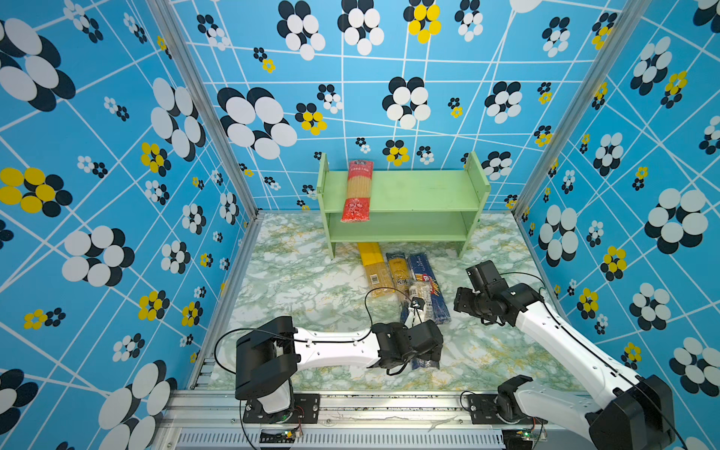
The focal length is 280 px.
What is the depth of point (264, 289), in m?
0.989
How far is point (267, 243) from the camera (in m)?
1.121
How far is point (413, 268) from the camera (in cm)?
100.4
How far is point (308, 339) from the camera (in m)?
0.467
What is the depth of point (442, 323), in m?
0.893
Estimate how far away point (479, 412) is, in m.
0.741
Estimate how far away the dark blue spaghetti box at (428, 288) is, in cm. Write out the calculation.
Actual size ≈ 28.0 cm
Opposite edges: (411, 253), (446, 324)
Size in the image = √((446 - 411)² + (324 - 253)²) = 79 px
Distance from the camera = focal length · actual size / size in the image = 280 · 28.0 / 79 = 99.2 cm
